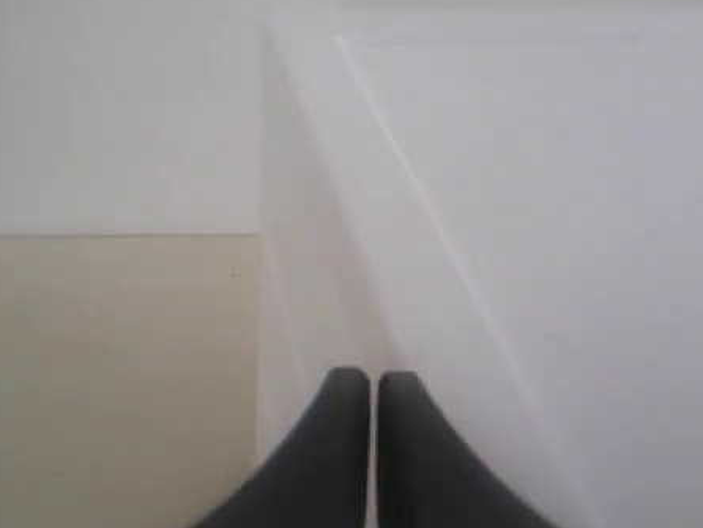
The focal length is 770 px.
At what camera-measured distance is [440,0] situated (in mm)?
427

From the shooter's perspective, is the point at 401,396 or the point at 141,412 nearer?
the point at 401,396

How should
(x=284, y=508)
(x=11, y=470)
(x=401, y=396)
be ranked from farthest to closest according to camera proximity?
(x=11, y=470) > (x=401, y=396) > (x=284, y=508)

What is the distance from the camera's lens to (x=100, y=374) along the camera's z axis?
1.510 ft

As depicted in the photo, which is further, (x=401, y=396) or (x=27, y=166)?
(x=27, y=166)

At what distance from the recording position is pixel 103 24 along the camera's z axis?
1.399 ft

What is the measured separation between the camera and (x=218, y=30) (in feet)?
1.43

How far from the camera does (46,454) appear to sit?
0.42 meters

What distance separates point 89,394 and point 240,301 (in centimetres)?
11.0

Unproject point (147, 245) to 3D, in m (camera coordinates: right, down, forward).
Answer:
(-0.143, -0.013, 0.552)

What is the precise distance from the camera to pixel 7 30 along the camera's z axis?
42.3 cm

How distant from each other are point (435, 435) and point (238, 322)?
414mm

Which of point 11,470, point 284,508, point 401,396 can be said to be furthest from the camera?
point 11,470

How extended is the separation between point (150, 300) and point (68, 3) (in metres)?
0.19

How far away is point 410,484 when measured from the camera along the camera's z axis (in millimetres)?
85

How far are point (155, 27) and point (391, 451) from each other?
1.251ft

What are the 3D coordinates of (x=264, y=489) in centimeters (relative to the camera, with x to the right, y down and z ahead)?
(-0.9, 2.3, 8.1)

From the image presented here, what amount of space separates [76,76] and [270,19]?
115 mm

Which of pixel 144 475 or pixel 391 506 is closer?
pixel 391 506

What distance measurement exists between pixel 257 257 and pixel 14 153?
0.17 meters

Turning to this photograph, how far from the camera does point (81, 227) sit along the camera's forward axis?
0.53 m

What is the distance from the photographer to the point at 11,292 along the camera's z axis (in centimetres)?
50.9

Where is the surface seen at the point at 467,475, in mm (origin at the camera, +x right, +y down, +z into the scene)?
(13, 23, 85)
